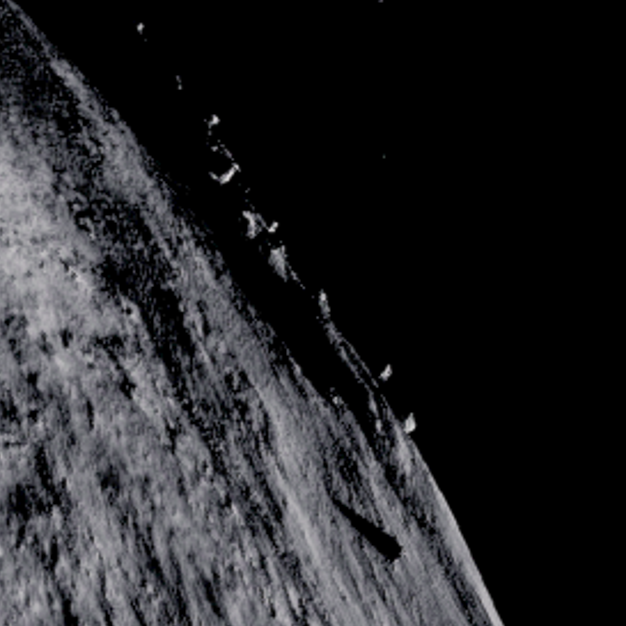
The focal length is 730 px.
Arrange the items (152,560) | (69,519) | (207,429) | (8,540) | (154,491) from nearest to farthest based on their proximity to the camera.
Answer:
(8,540), (69,519), (152,560), (154,491), (207,429)

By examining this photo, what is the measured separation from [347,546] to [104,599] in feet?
85.7

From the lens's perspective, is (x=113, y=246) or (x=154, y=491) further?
(x=113, y=246)

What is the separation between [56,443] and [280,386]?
32.3m

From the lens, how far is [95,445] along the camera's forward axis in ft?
46.9

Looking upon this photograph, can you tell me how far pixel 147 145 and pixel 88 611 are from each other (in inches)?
2062

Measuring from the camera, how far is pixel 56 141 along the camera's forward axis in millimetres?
32610

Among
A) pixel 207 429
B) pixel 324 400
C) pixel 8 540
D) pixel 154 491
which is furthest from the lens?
pixel 324 400

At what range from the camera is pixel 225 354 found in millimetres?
36546

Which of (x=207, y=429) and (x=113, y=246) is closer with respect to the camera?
(x=207, y=429)

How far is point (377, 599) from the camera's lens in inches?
1329

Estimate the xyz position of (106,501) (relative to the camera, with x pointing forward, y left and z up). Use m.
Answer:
(12.89, 3.82, -3.45)

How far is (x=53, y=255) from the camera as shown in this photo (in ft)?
71.0

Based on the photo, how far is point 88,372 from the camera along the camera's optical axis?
56.8ft

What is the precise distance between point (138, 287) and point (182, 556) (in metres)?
16.7

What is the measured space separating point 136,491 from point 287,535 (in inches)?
495

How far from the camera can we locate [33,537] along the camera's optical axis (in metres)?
9.35

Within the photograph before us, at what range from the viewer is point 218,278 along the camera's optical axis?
49.2 meters

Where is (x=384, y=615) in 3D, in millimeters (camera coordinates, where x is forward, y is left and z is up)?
(32972, -2980, -13566)

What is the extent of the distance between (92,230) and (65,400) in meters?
15.7

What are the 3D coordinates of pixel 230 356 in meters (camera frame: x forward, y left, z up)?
(37.16, 4.40, -2.26)

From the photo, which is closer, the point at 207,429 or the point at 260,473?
the point at 207,429

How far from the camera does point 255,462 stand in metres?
29.0
